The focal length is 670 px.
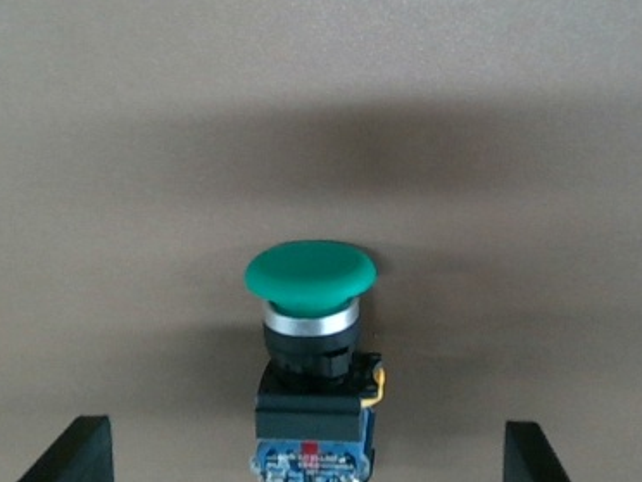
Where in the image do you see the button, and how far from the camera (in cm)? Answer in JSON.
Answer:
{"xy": [311, 374], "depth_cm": 20.1}

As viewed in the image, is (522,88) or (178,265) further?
(178,265)

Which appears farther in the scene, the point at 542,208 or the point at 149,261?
the point at 149,261

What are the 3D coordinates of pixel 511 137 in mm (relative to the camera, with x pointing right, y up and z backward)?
(58, 31, -198)

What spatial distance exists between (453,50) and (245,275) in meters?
0.090

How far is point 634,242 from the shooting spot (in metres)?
0.201

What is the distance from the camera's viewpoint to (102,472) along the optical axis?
15.2 centimetres

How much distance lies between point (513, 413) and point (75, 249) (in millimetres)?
157

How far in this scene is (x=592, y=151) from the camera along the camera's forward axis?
0.195m

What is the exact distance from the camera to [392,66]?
0.647ft

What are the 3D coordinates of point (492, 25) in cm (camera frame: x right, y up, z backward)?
(5.0, 6.3, -18.9)

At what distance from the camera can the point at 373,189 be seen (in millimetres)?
209

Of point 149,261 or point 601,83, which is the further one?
point 149,261

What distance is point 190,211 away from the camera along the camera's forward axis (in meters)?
0.220

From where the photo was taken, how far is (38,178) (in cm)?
22.4

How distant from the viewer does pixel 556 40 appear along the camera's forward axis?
18.8 centimetres

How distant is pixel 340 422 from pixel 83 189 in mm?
112
